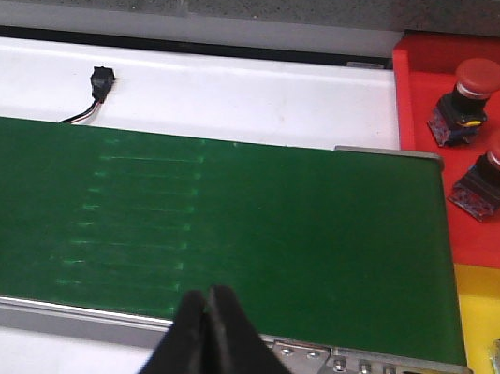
To reach the red tray at (427, 60), which way would the green conveyor belt at (78, 215) need to slide across the image, right or left? Answer: right
Down or up in the picture: which way must the green conveyor belt at (78, 215) go to end up at the red tray at (427, 60)? Answer: up
